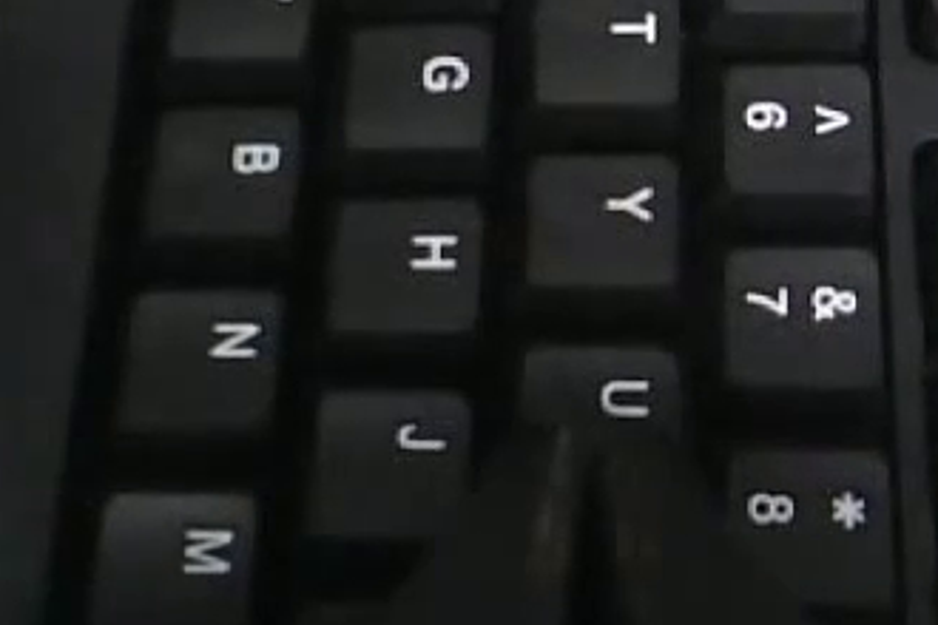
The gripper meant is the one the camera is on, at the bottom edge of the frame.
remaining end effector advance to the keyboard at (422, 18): 1.7 inches
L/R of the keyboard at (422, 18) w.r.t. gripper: Left
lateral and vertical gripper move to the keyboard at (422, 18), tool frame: 0.7 inches to the left, 1.6 inches up
